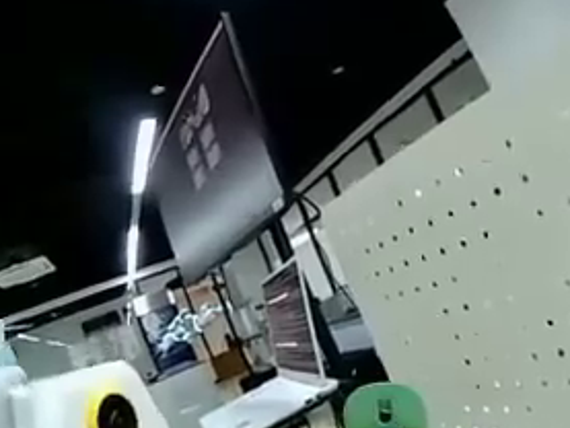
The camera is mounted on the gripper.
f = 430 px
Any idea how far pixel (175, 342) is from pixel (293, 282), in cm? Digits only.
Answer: 424.7
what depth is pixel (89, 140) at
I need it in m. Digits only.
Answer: 3.264
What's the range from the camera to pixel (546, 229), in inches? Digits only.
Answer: 9.8
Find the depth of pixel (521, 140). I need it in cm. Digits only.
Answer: 25.0
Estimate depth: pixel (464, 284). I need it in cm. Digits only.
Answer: 32.8
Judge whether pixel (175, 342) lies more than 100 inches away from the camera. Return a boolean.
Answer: true
